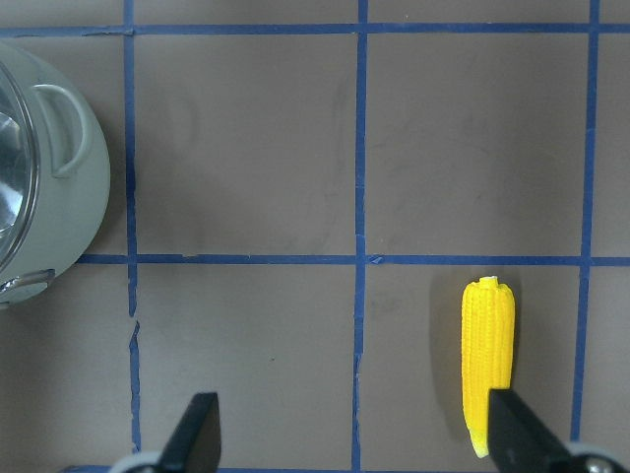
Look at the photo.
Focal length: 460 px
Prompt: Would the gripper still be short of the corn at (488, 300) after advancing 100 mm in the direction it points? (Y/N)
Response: Y.

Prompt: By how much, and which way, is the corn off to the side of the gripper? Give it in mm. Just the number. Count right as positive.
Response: 152

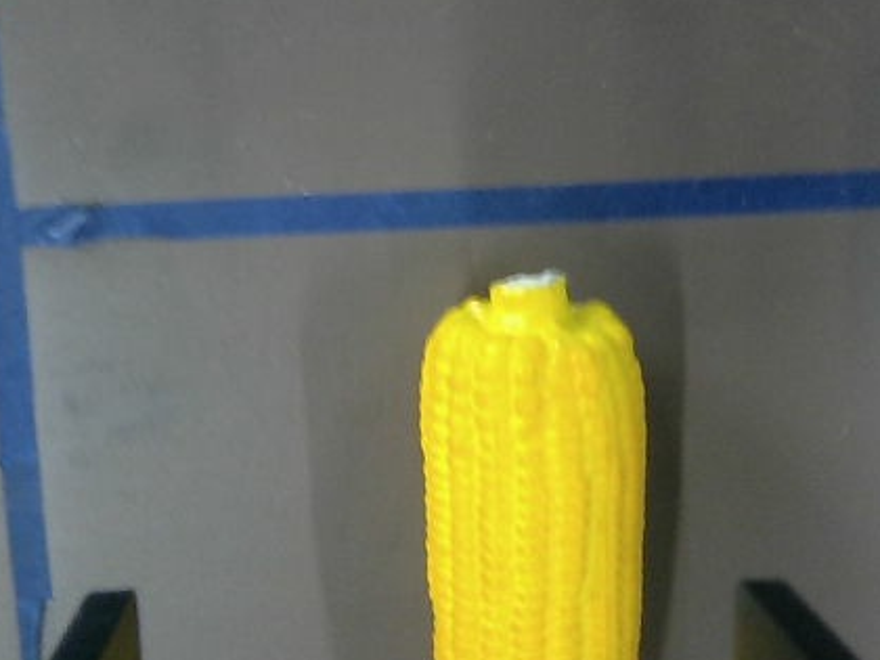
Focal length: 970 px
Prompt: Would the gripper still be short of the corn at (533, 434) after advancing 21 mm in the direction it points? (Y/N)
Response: Y.

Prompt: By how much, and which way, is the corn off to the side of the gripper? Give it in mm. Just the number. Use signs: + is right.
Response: 24

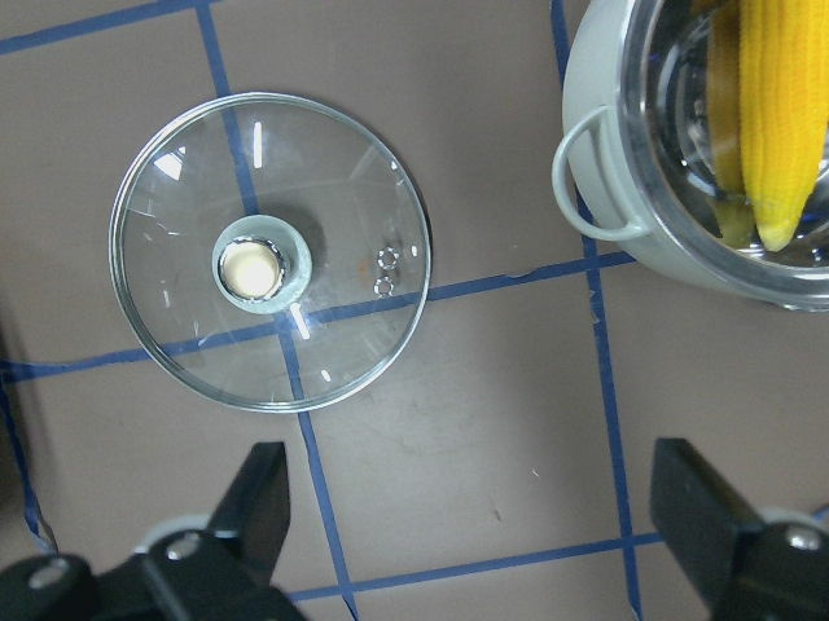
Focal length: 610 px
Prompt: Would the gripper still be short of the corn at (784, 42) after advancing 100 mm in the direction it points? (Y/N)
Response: Y.

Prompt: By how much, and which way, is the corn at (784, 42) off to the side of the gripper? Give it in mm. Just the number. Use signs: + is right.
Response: 186

